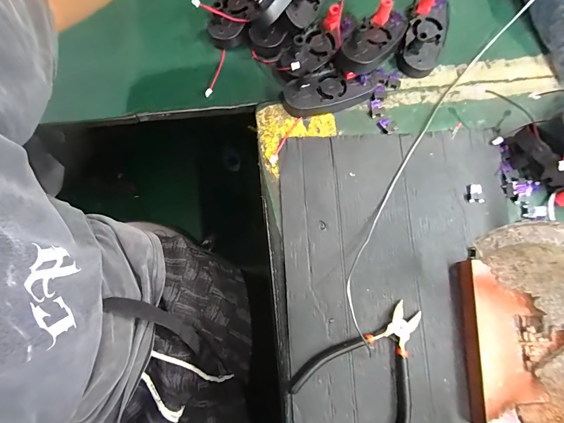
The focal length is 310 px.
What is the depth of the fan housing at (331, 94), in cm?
38.4
